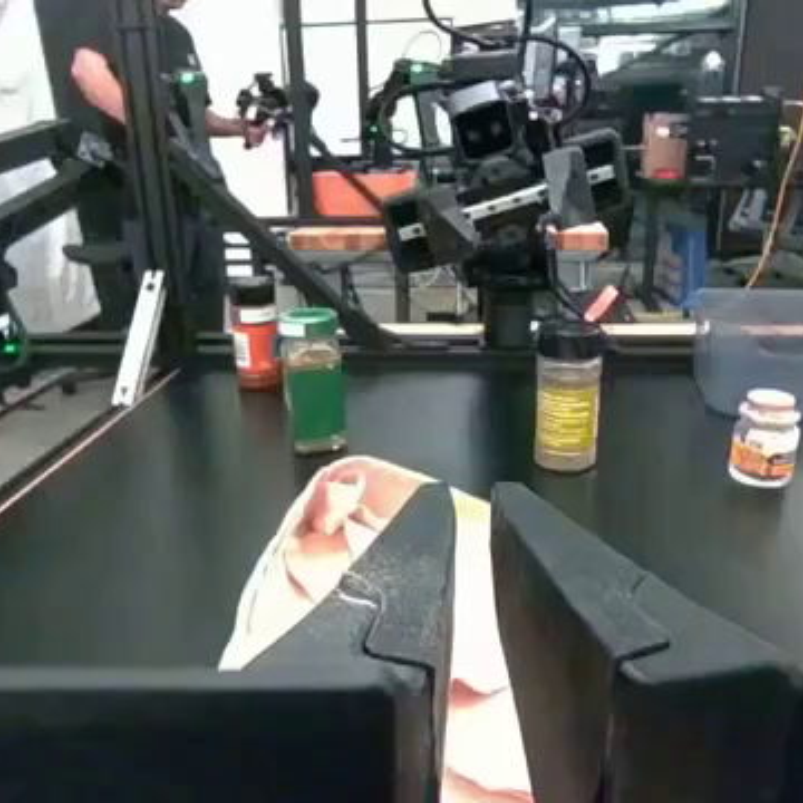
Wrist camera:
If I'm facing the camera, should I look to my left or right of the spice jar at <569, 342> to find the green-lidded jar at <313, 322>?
Right
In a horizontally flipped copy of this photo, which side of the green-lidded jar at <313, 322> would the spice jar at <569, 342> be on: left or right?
Left
